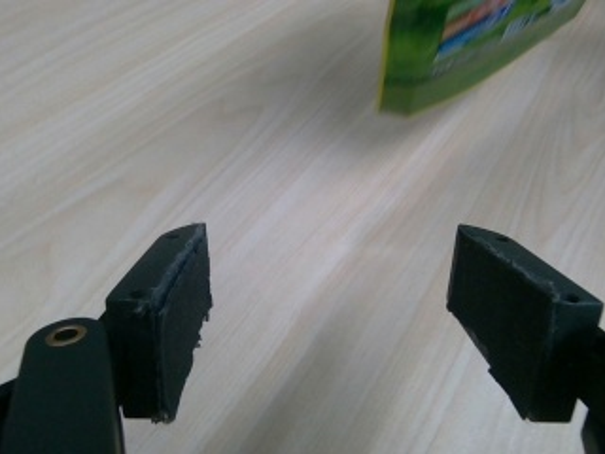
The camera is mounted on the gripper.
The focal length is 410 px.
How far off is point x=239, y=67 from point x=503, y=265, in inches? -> Estimated: 8.7 inches.
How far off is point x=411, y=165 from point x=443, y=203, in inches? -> Estimated: 1.1 inches.
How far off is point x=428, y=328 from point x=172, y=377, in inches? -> Estimated: 5.1 inches.
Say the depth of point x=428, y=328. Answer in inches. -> Maybe 6.9 inches.
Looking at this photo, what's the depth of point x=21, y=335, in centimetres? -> Its depth is about 15.6 centimetres.
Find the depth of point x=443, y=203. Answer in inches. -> Maybe 8.4 inches.
